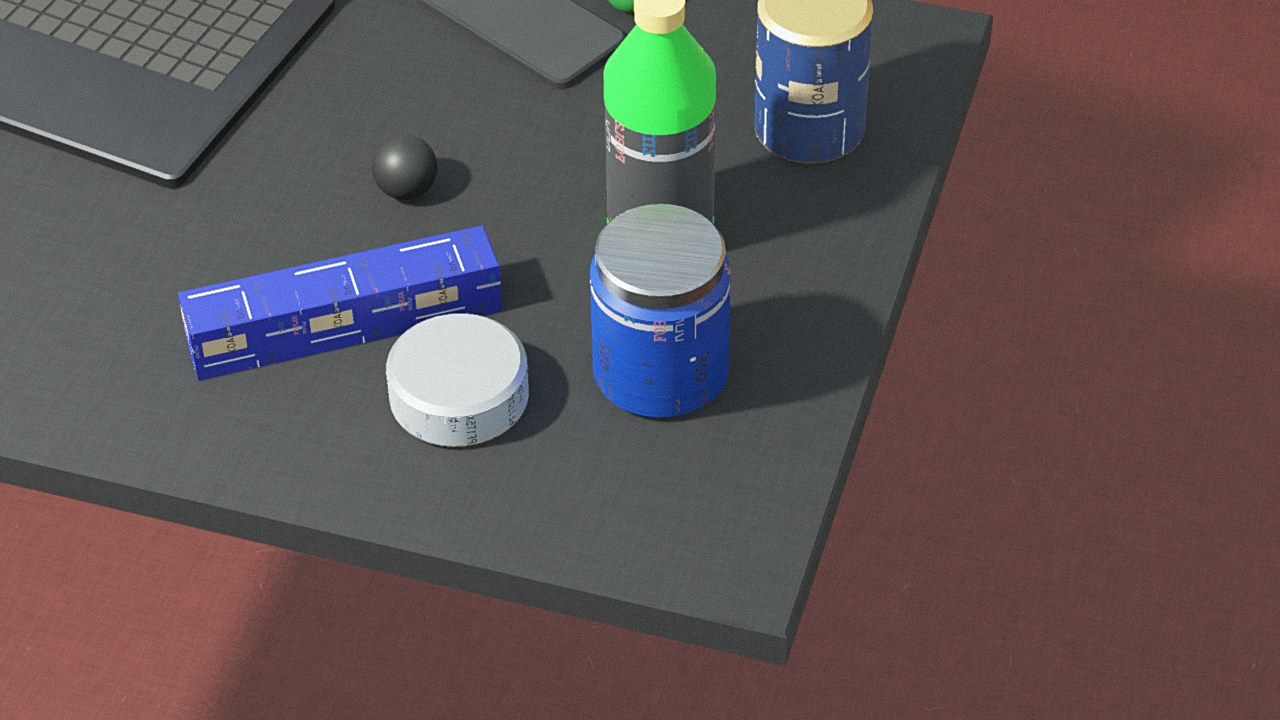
Question: Tell me the distance from the camera to the ball located at (404, 166). Answer in meters.
Answer: ~1.83 m

Question: Where along the depth axis is the can located at (457, 380), counting from the camera? Answer in meters.
Answer: ~1.70 m

Question: What's the spatial distance between the ball located at (404, 166) and the can located at (457, 380)? Answer in meters.
Answer: ~0.19 m

